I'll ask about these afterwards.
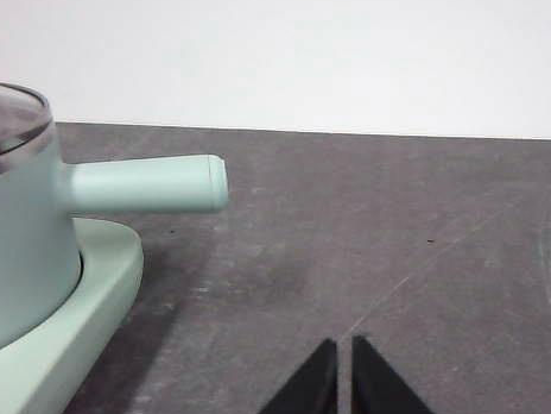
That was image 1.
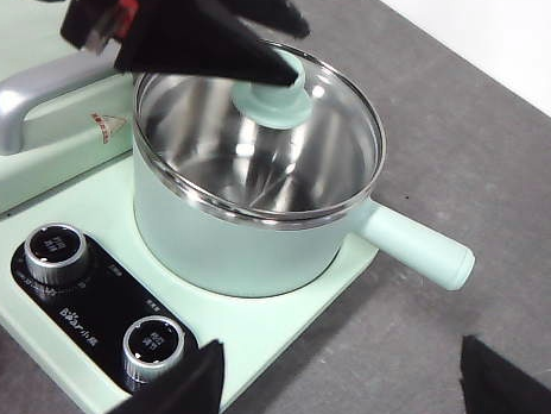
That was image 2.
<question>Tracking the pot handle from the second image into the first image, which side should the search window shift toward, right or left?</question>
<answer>left</answer>
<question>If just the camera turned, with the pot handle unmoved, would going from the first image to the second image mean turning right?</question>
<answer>no</answer>
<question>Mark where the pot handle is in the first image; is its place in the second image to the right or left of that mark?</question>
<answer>right</answer>
